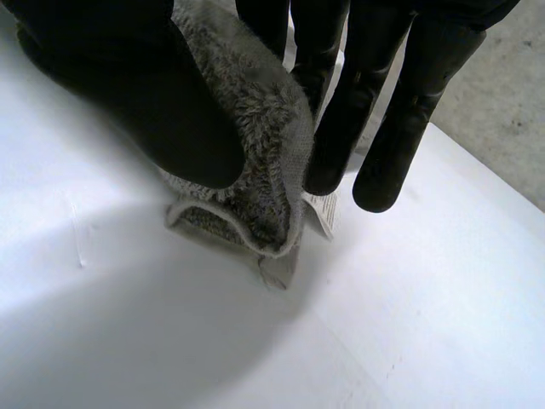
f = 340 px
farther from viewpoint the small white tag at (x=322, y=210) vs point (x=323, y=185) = The small white tag at (x=322, y=210).
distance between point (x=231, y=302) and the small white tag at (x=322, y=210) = 9.4 cm.
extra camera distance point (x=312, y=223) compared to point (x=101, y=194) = 5.2 cm.
